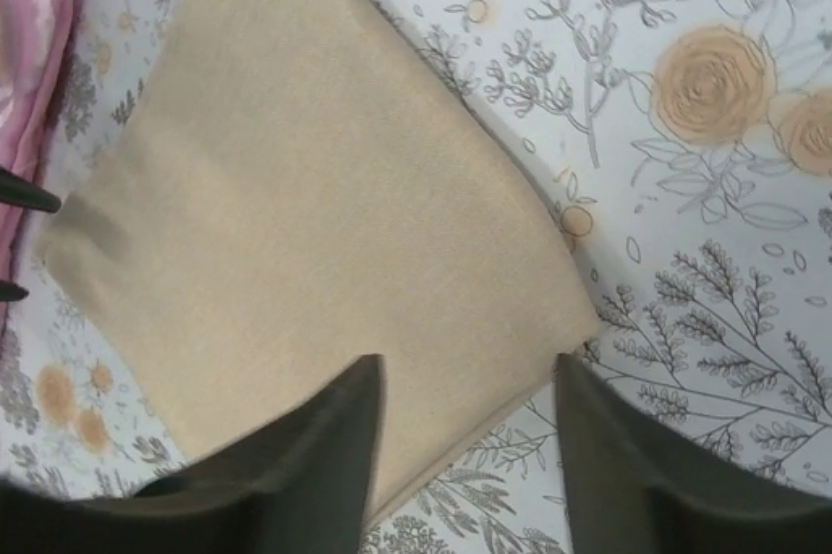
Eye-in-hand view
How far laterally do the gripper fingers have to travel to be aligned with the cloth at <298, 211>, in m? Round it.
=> Left by 0.08 m
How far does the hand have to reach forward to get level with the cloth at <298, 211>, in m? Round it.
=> 0.14 m
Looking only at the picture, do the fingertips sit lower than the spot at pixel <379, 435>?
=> No
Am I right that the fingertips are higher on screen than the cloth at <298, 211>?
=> No
